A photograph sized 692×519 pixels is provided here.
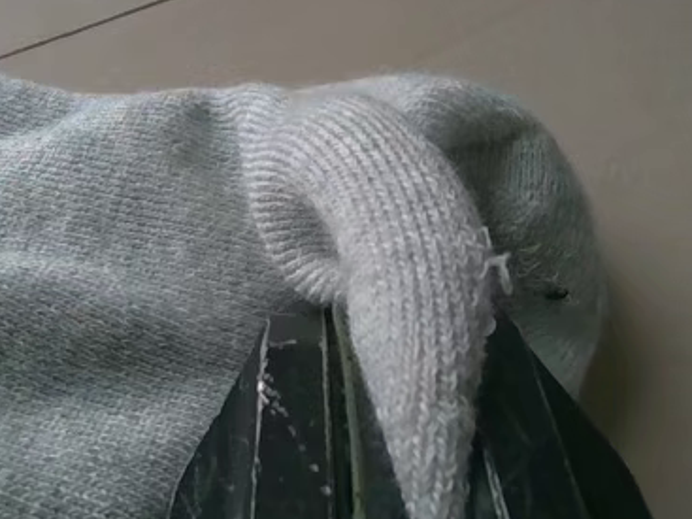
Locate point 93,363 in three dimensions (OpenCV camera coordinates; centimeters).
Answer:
(-2.8, 1.2, 8.1)

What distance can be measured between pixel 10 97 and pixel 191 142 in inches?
1.19

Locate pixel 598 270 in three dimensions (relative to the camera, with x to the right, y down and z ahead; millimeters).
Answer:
(37, 2, 111)

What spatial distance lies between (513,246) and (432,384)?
0.04 meters

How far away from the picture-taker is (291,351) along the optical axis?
70 mm

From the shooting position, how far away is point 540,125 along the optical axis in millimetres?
107

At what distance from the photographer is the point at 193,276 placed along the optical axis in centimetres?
9.4

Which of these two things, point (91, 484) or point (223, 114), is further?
point (223, 114)

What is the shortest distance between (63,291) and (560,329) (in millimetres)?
66

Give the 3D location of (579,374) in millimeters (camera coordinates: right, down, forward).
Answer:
(32, 16, 104)

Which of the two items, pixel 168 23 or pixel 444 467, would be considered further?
pixel 168 23

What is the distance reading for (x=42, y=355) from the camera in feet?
0.26

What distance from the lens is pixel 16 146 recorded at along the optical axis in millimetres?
99

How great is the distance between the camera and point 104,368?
3.21 inches

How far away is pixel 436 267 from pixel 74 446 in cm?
4.1

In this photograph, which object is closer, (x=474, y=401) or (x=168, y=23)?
(x=474, y=401)

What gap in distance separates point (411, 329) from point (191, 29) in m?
0.12

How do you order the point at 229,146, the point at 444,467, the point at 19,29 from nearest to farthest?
the point at 444,467 < the point at 229,146 < the point at 19,29

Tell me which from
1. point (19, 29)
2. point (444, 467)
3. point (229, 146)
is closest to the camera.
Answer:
point (444, 467)

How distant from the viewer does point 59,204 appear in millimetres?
93

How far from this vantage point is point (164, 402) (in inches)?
3.26

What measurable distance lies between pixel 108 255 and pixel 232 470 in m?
0.04

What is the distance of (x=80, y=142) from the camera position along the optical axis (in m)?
0.10
